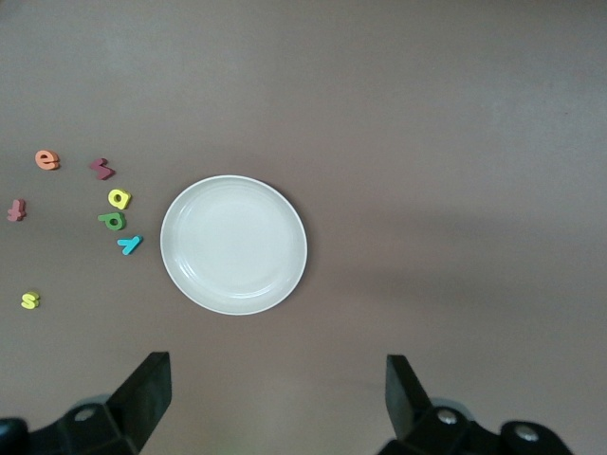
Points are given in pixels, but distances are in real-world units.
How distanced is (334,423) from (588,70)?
0.615m

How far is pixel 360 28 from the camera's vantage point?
0.443 m

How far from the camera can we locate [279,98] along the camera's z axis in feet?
1.532

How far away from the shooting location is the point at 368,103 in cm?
46.6

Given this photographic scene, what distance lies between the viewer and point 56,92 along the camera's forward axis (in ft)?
1.546

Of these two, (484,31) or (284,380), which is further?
(284,380)

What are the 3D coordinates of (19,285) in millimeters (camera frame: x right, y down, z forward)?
(-431, 85, 547)

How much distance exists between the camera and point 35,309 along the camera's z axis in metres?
0.556

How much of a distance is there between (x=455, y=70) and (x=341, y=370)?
0.453 meters

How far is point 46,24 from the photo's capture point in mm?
450

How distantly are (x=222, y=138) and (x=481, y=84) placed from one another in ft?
1.104

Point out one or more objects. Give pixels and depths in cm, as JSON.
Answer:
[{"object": "beige plate", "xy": [232, 243], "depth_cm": 51.5}]

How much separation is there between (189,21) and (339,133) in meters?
0.229

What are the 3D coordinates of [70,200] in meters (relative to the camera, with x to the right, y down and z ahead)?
(-0.329, -0.040, 0.510)

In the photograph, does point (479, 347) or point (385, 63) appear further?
point (479, 347)

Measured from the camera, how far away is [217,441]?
613 mm

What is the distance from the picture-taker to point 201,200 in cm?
49.8

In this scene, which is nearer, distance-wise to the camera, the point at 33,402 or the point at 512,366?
the point at 512,366
